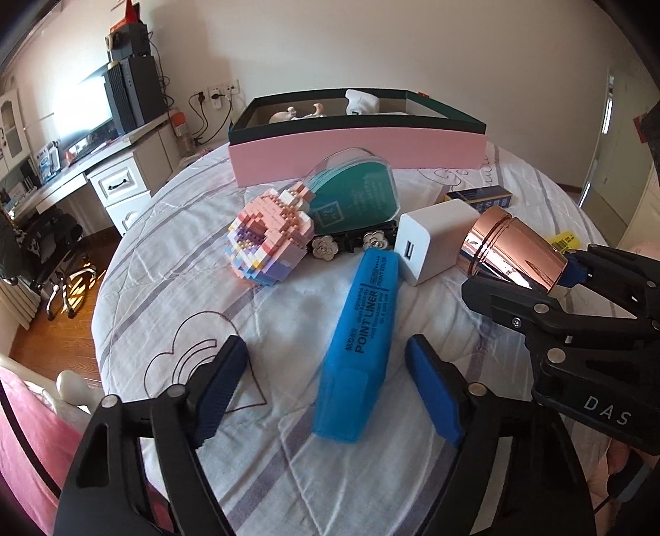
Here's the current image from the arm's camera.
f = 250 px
From the viewpoint of this photo, the spot at x=492, y=273 is 0.11 metres away.
Of the spot at x=444, y=374 and the spot at x=393, y=153, the camera is closer to the spot at x=444, y=374.
The estimated depth of the spot at x=135, y=357 from the camera is 0.11 metres.
From the lens, the spot at x=157, y=346 is about 0.12 metres away.
The spot at x=289, y=247 lies at roughly 0.13 metres from the camera.
Along the camera's viewing axis, the spot at x=430, y=181 is 0.22 metres out.
